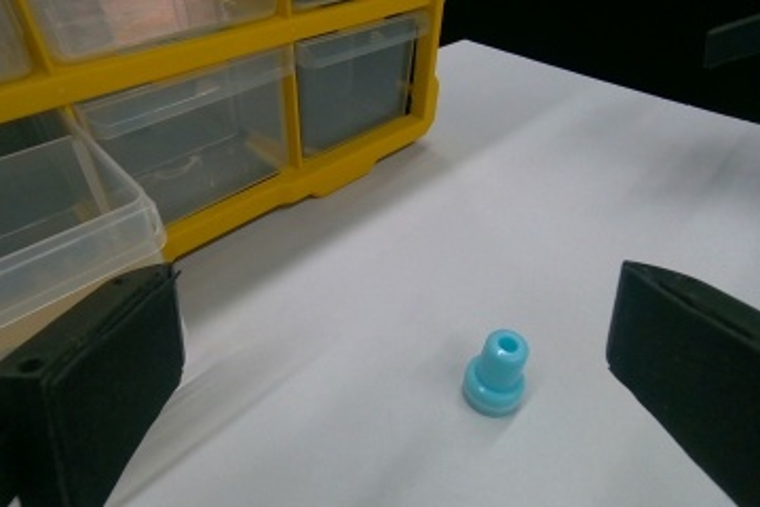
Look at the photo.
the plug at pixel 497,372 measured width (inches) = 1
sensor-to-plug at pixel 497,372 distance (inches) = 8
